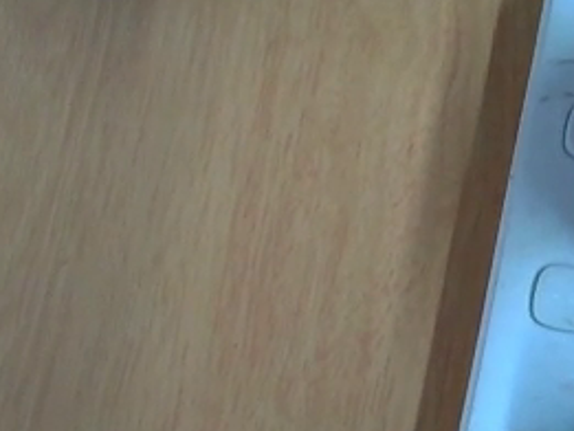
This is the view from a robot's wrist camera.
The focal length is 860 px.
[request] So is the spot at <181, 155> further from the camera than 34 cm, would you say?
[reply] nope
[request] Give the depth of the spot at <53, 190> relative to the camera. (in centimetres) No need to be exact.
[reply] The depth is 27 cm.
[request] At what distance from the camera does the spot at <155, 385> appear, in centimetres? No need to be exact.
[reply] Somewhere near 25 cm.
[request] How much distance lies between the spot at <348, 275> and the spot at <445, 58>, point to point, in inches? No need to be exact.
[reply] Around 3 in, point to point.
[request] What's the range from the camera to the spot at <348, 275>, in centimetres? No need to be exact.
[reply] It's about 24 cm away.
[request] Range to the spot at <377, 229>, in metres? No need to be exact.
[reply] Approximately 0.24 m.
